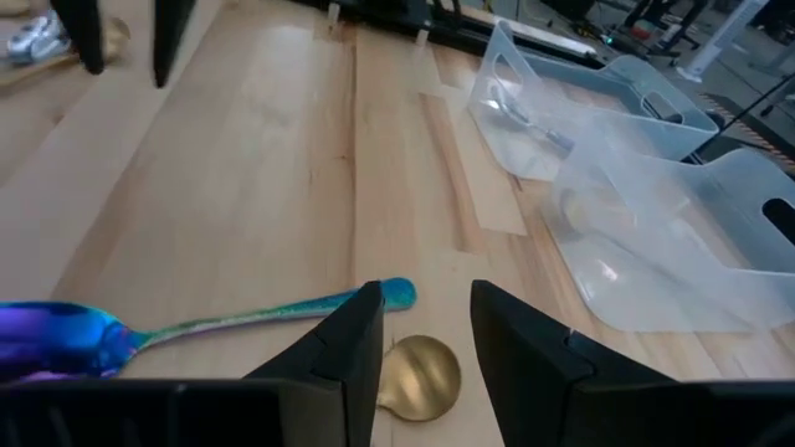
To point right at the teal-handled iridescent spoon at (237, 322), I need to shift 3.4 inches to the left and 2.2 inches down.
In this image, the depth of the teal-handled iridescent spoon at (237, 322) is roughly 7.7 inches.
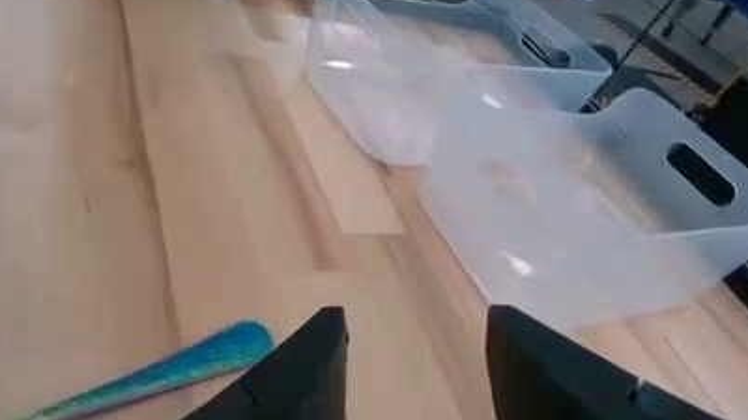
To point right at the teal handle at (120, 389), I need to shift 3.9 inches to the left and 3.0 inches down.
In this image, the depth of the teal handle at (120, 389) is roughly 8.5 inches.
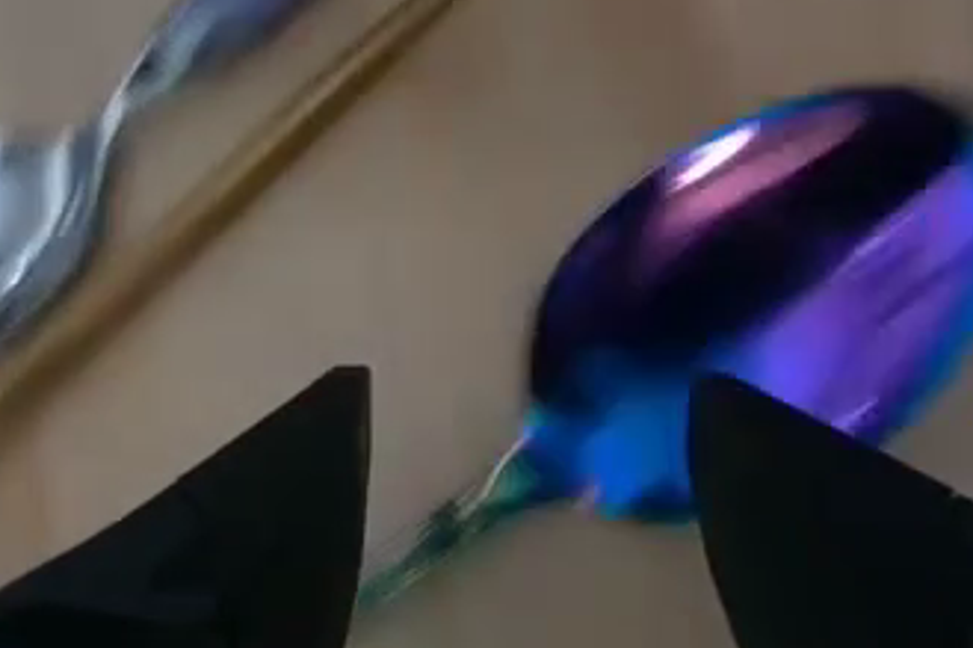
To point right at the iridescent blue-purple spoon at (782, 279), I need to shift 0.9 inches to the right and 0.8 inches up.
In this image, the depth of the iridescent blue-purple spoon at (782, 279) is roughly 3.9 inches.
